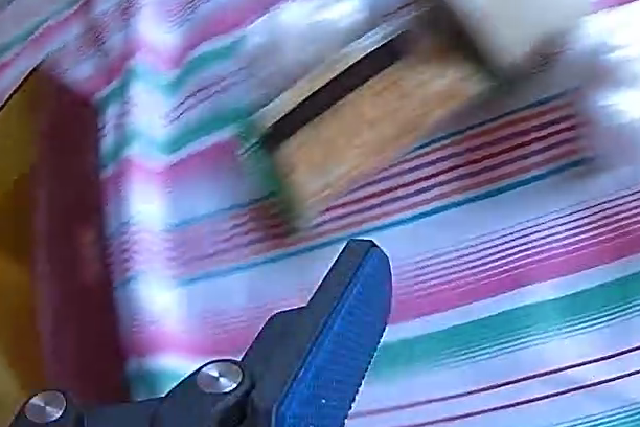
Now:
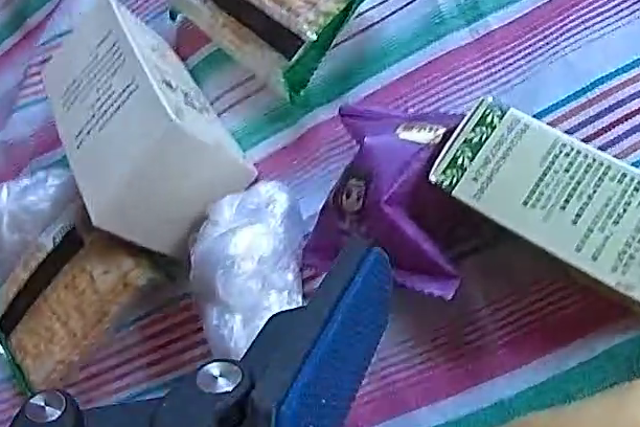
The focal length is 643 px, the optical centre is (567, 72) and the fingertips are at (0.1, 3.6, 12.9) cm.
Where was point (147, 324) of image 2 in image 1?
[467, 138]
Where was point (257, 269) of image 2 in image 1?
out of view
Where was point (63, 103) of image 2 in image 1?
out of view
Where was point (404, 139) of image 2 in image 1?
out of view
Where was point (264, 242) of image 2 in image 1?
out of view
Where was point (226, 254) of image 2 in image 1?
[613, 46]
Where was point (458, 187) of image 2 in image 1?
out of view
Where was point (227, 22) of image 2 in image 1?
out of view
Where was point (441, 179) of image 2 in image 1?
out of view
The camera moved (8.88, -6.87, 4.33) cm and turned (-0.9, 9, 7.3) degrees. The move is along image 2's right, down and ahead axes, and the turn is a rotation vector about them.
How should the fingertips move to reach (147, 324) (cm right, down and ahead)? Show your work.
Same point in image 1: (467, 138)
Lens distortion: too large to triangulate
Estimated depth ≈ 20.2 cm
Right of the camera ≈ -16.7 cm
Down from the camera ≈ 10.1 cm
From the fingertips = (right, down, depth) - fingertips = (-16.7, 10.1, 20.2) - (0.1, 3.6, 12.9) = (-16.8, 6.5, 7.3) cm
Between the fingers? no
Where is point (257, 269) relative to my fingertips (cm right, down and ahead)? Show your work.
Same point in image 1: out of view, so can't triangulate
Estimated depth ≈ 16.9 cm
Right of the camera ≈ -9.2 cm
Down from the camera ≈ 5.8 cm
From the fingertips = (right, down, depth) - fingertips = (-9.2, 5.8, 16.9) - (0.1, 3.6, 12.9) = (-9.3, 2.2, 4.0) cm
Between the fingers? no
